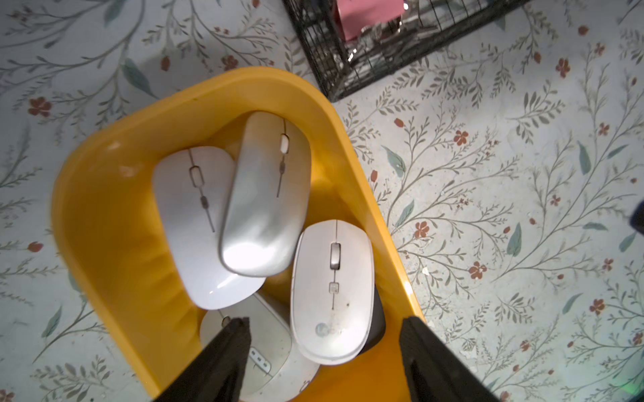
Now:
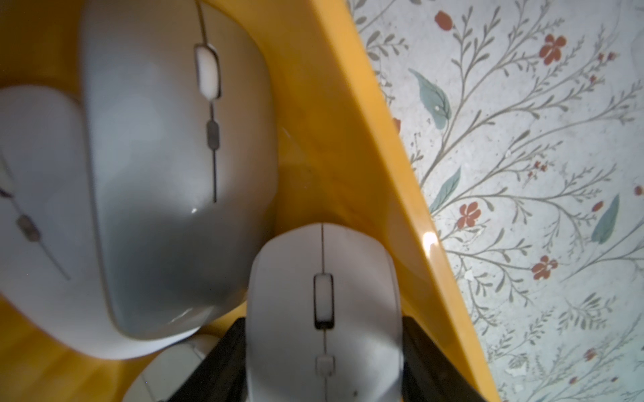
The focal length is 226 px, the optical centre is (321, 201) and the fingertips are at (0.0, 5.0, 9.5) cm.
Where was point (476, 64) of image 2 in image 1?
[418, 143]
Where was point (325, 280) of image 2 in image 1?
[336, 246]
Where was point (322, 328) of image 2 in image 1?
[333, 269]
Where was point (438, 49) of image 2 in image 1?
[397, 136]
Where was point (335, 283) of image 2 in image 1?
[341, 248]
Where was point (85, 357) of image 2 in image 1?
[187, 299]
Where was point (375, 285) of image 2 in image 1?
[359, 250]
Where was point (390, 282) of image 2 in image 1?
[369, 253]
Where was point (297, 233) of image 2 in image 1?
[320, 224]
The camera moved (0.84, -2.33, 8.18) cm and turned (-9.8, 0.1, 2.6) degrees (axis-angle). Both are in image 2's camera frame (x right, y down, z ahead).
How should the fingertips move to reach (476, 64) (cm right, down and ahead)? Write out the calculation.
Same point in image 1: (418, 143)
Lens distortion: small
Without the rotation = (418, 143) rotated by (9.8, -0.1, -2.6) degrees = (420, 95)
Shift in x = 420 - 476 = -56 px
Pixels from centre = 420 - 321 = 99 px
Depth = (focal length · move right - pixels from centre · move ahead) / shift = (226 · 0.84 - 99 · 8.18) / (-56) = (189.84 - 809.82) / (-56) = -619.98 / (-56) = 11.1 cm
Right of the camera ≈ 7.6 cm
Down from the camera ≈ -6.3 cm
From the fingertips = (right, down, depth) - fingertips = (7.6, -6.3, 11.1) - (0.0, 5.0, 9.5) = (7.6, -11.3, 1.6) cm
Between the fingers? no
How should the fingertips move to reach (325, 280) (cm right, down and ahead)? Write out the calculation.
Same point in image 1: (336, 246)
Lens distortion: small
Without the rotation = (336, 246) rotated by (9.8, -0.1, -2.6) degrees = (336, 206)
Shift in y = 206 - 280 = -74 px
Pixels from centre = 206 - 201 = 5 px
Depth = (focal length · move down - pixels from centre · move ahead) / shift = (226 · (-2.33) - 5 · 8.18) / (-74) = (-526.58 - 40.9) / (-74) = -567.48 / (-74) = 7.7 cm
Right of the camera ≈ 0.1 cm
Down from the camera ≈ 2.5 cm
From the fingertips = (right, down, depth) - fingertips = (0.1, 2.5, 7.7) - (0.0, 5.0, 9.5) = (0.1, -2.5, -1.8) cm
Between the fingers? no
